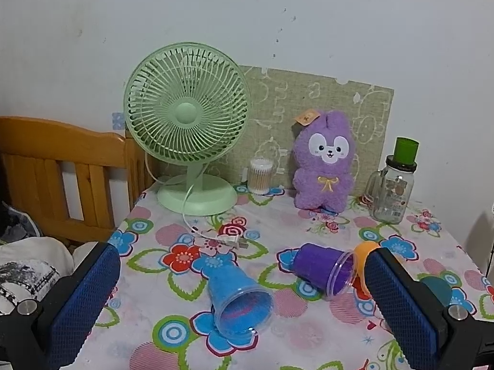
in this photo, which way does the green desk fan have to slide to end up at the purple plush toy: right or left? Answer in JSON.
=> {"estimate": "right"}
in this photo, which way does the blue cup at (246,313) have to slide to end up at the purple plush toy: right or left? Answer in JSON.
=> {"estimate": "right"}
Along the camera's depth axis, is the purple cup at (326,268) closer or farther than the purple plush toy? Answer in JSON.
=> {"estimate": "closer"}
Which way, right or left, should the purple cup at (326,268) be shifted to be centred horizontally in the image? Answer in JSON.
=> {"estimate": "left"}
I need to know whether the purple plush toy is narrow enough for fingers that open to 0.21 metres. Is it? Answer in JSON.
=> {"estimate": true}
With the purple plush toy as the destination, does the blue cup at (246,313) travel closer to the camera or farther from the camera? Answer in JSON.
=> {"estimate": "farther"}
